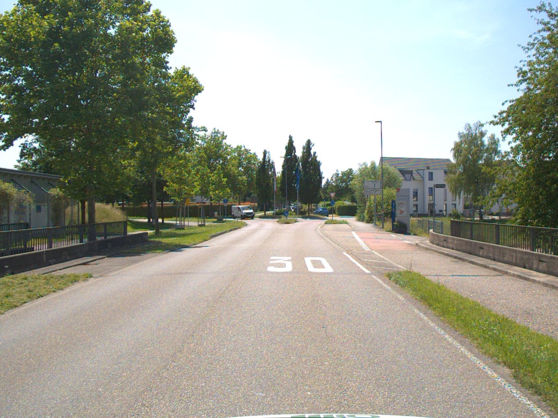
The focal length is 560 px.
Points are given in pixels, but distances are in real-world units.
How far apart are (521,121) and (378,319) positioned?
567 inches

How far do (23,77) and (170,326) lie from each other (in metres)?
20.4

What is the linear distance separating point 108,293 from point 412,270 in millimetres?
6678

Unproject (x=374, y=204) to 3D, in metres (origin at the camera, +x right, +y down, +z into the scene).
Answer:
(9.66, -0.45, 56.54)

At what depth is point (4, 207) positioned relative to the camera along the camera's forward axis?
107 ft

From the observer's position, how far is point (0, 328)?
7.69m

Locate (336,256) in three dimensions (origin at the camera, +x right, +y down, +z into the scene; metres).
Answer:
(1.78, 1.41, 17.39)

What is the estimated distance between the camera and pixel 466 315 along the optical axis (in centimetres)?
749

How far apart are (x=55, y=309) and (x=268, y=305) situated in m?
3.34

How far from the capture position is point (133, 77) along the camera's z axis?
25513 millimetres

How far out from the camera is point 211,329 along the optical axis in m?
7.10

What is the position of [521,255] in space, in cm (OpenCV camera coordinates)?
(594, 108, 1353)

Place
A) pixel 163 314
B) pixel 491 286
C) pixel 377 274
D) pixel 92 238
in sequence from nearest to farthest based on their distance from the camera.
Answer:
pixel 163 314, pixel 491 286, pixel 377 274, pixel 92 238

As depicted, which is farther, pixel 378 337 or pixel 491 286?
pixel 491 286

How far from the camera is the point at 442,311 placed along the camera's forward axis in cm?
794

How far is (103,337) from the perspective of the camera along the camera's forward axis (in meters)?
6.87

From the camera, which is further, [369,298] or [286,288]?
[286,288]

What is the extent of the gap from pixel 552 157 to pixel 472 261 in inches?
303

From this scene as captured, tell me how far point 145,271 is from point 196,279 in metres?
2.68

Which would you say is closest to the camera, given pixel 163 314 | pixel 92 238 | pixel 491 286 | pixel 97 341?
pixel 97 341

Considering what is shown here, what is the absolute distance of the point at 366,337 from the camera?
661 centimetres

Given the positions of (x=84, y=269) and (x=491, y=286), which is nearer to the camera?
(x=491, y=286)

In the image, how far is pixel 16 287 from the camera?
35.8 ft
